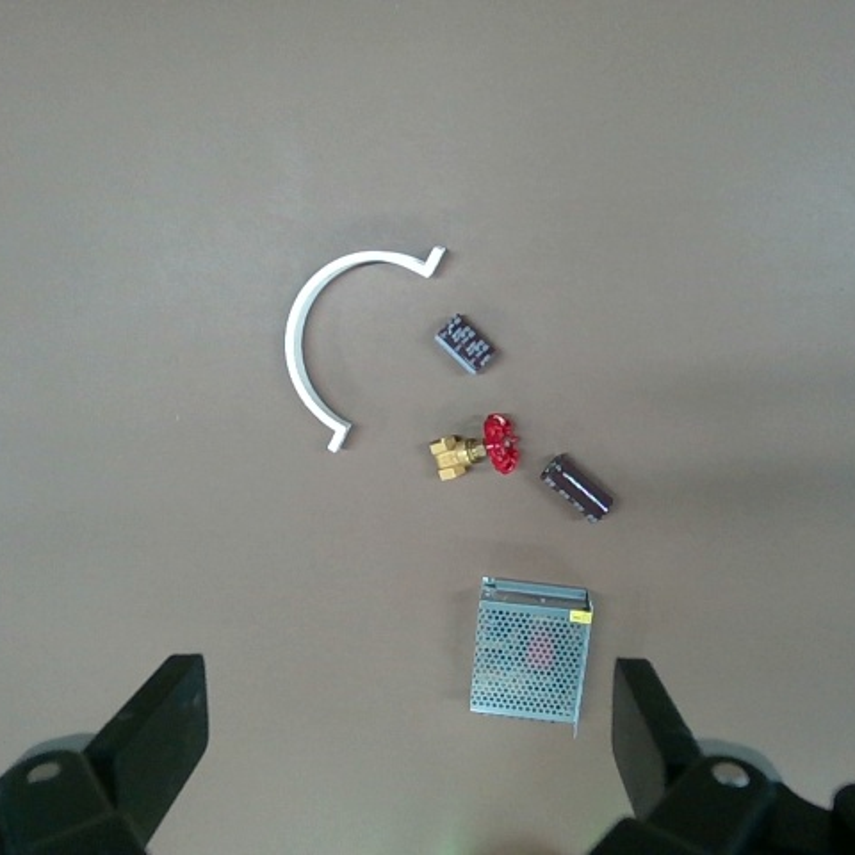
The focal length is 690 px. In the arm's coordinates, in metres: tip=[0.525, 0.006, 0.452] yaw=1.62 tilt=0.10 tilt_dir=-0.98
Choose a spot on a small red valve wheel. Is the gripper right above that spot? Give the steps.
Small red valve wheel: at (501, 440)
Going straight down, the gripper lands at: (485, 438)
Gap right in the image ≈ 0.014 m
Gap up in the image ≈ -0.002 m
Image right, in the arm's axes = (cos(yaw), sin(yaw)) = (cos(1.62), sin(1.62)) = (-0.049, 0.999)
Image up, in the arm's axes = (-sin(yaw), cos(yaw)) = (-0.999, -0.049)
Move = gap right × image right + gap up × image up = 0.014 × (-0.049, 0.999) + (-0.002) × (-0.999, -0.049) = (0.001, 0.014) m
Target = tip + move = (0.525, 0.006) + (0.001, 0.014) = (0.526, 0.020) m
Distance to move = √(0.001² + 0.014²) = 0.014 m
Lined up (within 0.02 m)? 0.014 < 0.02, so yes
